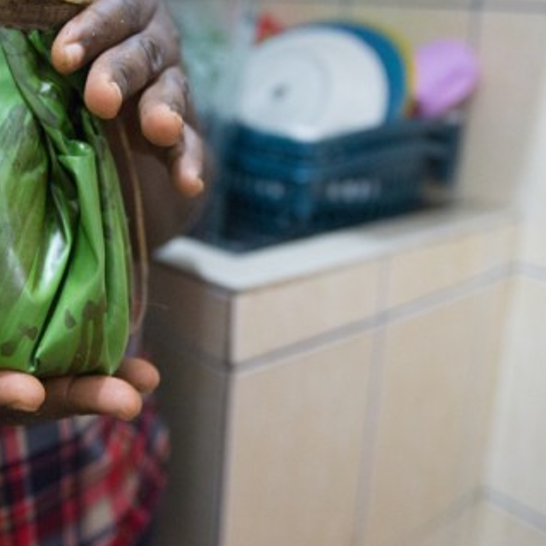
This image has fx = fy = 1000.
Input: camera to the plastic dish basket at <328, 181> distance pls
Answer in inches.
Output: 53.2
